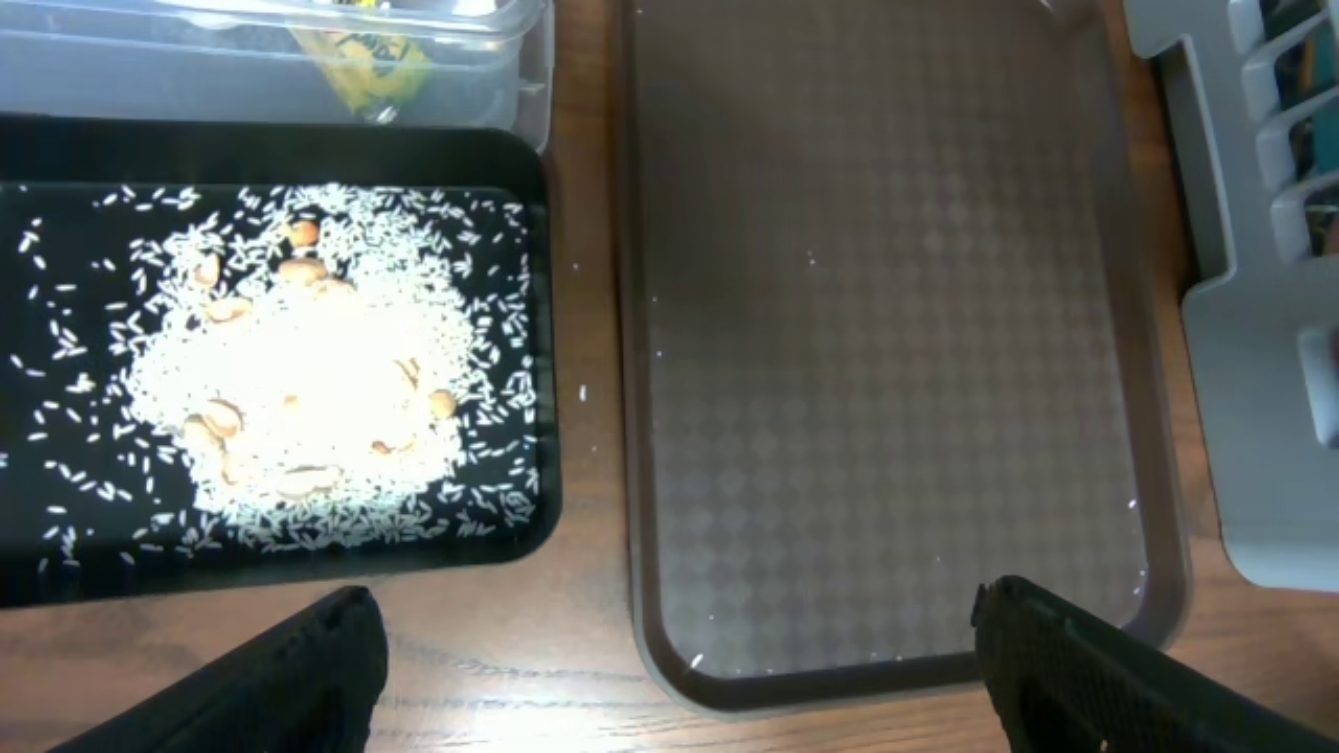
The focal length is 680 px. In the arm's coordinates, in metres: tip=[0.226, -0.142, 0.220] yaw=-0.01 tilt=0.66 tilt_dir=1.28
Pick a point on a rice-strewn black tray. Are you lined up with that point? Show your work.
Rice-strewn black tray: pixel (109, 185)
Spot straight below the gripper: (565, 533)
Error right in the image ~ -0.205 m
Error up in the image ~ 0.149 m
Image right, in the arm's axes = (cos(yaw), sin(yaw)) = (cos(-0.01), sin(-0.01)) = (1.000, -0.010)
Image up, in the arm's axes = (-sin(yaw), cos(yaw)) = (0.010, 1.000)
Move = error right * image right + error up * image up = -0.205 * (1.000, -0.010) + 0.149 * (0.010, 1.000) = (-0.204, 0.151) m
Goal = tip + move = (0.226, -0.142) + (-0.204, 0.151) = (0.022, 0.009) m
Length of the move = sqrt((-0.204)**2 + 0.151**2) = 0.254 m
Lined up (within 0.02 m)? 0.254 >= 0.02, so no
